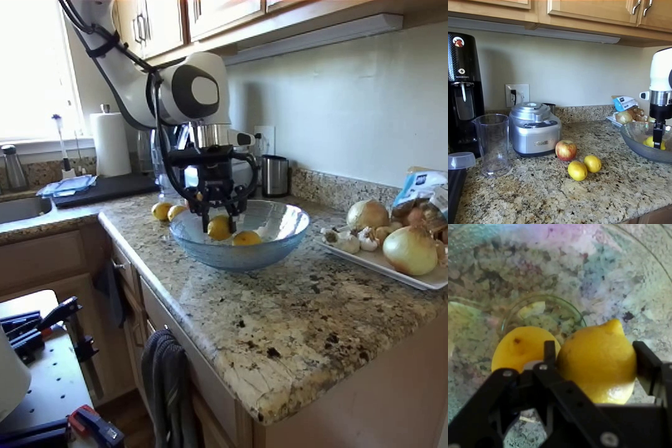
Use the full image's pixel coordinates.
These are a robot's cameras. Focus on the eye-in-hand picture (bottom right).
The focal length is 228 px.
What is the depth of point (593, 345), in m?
0.151
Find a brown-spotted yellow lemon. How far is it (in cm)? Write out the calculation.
Location: (519, 348)
Opposite edges: (490, 365), (551, 333)
Size in the image = √((551 - 490)² + (365 - 333)²) = 69 px
True size ≈ 5.4 cm
Depth = focal length · true size / size in the image = 228 · 5.4 / 69 = 17.8 cm
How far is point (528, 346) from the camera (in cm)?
17.4
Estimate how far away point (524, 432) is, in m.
0.266
